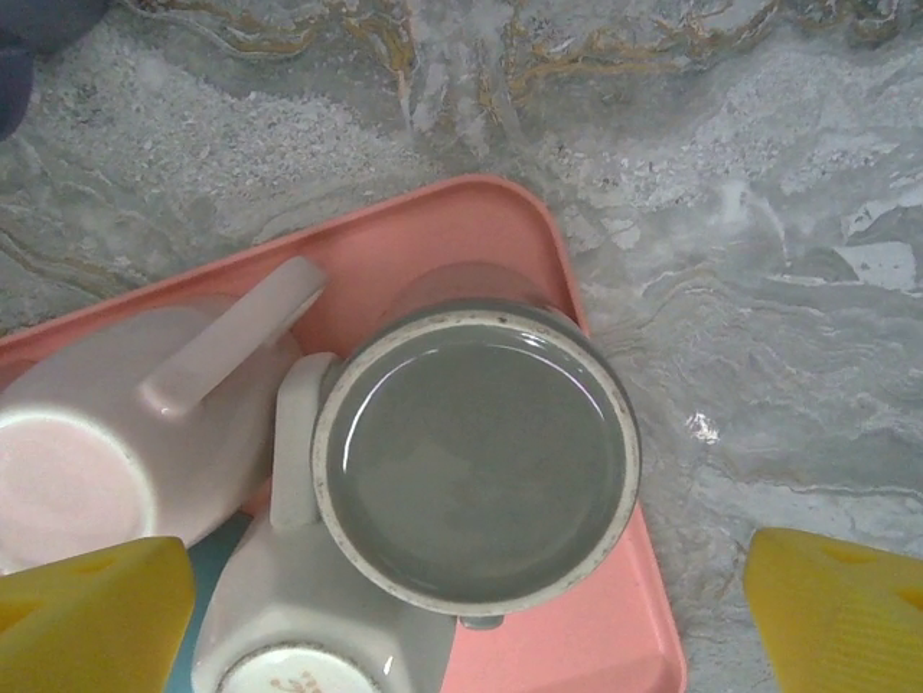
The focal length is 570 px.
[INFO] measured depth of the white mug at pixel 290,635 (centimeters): 14.0
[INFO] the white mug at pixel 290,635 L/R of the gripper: left
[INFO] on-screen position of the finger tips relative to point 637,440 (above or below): below
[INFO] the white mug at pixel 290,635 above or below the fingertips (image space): below
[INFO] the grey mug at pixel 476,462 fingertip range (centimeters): 3.7
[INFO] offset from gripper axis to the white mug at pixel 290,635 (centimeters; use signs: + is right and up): (-4.4, -5.3)
